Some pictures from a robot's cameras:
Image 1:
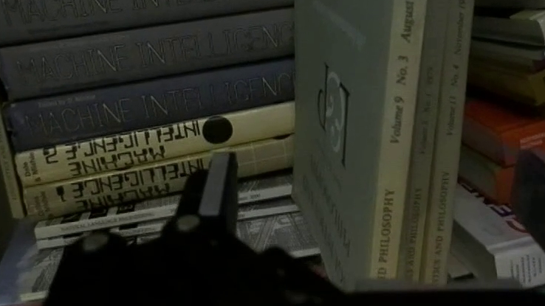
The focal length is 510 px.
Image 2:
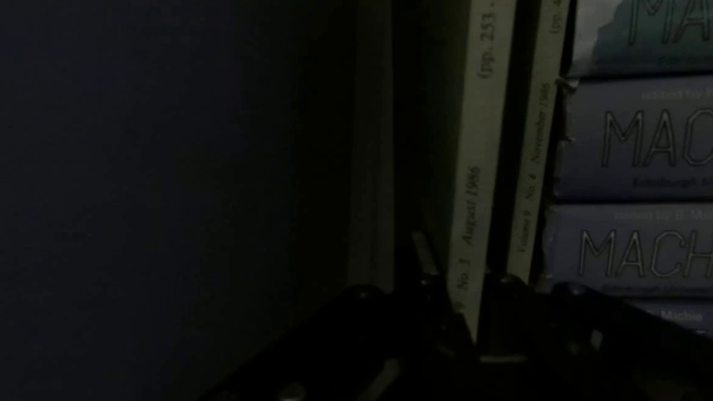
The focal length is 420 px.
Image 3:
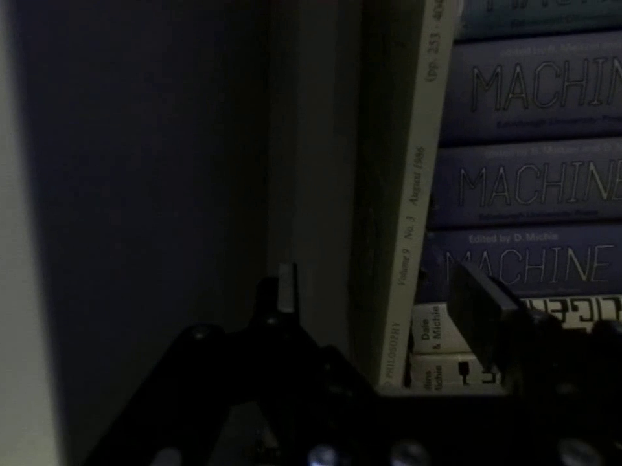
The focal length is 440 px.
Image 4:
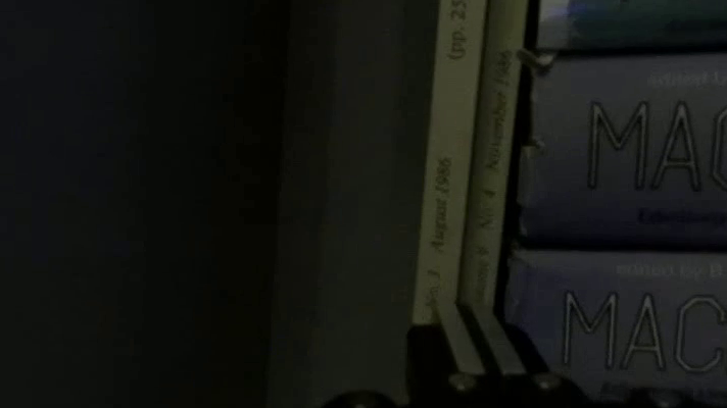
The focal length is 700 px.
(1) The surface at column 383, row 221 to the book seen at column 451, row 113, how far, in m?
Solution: 0.177 m
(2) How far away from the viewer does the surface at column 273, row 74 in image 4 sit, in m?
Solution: 0.315 m
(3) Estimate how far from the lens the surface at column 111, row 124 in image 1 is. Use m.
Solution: 0.382 m
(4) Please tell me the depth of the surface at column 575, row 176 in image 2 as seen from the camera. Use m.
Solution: 0.151 m
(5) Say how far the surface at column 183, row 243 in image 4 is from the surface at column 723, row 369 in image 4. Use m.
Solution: 0.157 m
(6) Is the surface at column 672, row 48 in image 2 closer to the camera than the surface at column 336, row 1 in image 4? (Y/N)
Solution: Y
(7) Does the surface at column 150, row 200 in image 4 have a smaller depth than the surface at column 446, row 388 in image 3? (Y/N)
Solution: Y
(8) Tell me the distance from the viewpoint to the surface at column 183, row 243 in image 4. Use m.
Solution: 0.225 m
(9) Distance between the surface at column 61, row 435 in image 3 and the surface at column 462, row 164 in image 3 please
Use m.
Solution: 0.186 m
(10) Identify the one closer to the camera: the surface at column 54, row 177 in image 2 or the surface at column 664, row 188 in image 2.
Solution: The surface at column 664, row 188 in image 2
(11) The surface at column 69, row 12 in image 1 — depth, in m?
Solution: 0.341 m
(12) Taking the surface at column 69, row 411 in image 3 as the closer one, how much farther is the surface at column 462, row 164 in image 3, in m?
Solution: 0.113 m
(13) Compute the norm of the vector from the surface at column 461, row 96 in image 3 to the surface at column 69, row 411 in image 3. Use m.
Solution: 0.187 m
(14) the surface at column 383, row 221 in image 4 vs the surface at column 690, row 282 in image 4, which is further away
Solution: The surface at column 383, row 221 in image 4
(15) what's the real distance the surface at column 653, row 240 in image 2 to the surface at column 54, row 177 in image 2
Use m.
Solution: 0.237 m
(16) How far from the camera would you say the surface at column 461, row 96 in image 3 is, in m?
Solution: 0.199 m
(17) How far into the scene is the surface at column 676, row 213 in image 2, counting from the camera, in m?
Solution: 0.151 m
